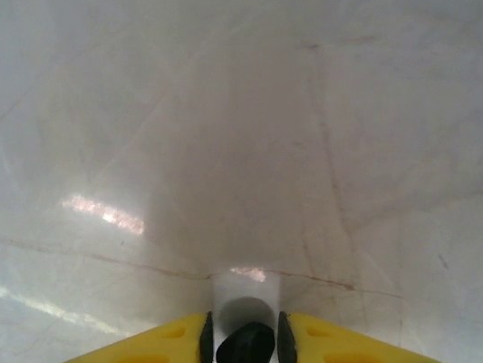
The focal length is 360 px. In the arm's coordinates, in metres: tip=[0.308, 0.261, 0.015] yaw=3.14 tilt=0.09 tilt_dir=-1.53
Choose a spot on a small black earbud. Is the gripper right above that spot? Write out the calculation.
Small black earbud: pixel (248, 360)
Spot straight below the gripper: (245, 331)
Error right in the picture ≈ 0.001 m
Error up in the picture ≈ -0.006 m
Picture right, in the arm's axes = (cos(yaw), sin(yaw)) = (cos(3.14), sin(3.14)) = (-1.000, 0.002)
Picture up, in the arm's axes = (-sin(yaw), cos(yaw)) = (-0.002, -1.000)
Move = error right × picture right + error up × picture up = 0.001 × (-1.000, 0.002) + (-0.006) × (-0.002, -1.000) = (-0.001, 0.006) m
Target = tip + move = (0.308, 0.261) + (-0.001, 0.006) = (0.307, 0.267) m
Distance to move = √((-0.001)² + 0.006²) = 0.006 m
Lined up (within 0.02 m)? 0.006 < 0.02, so yes
